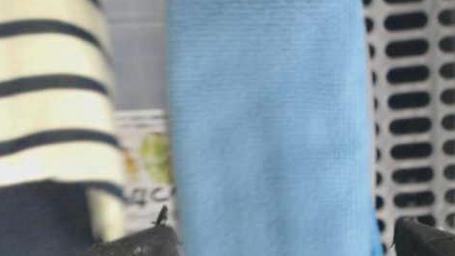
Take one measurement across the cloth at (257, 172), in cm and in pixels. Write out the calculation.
True span ≈ 7.4 cm
Edges: (175, 180), (372, 163)
Span in pixels = √((372 - 175)² + (180 - 163)²) = 198 px
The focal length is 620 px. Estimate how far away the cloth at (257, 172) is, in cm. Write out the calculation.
Distance from the camera = focal length · true span / span in pixels = 620 · 7.4 / 198 = 23.2 cm
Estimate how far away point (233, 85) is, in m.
0.23
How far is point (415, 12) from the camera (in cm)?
29.6
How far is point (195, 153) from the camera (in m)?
0.23
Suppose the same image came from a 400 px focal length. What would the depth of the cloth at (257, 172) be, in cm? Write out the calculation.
Distance from the camera = focal length · true span / span in pixels = 400 · 7.4 / 198 = 14.9 cm
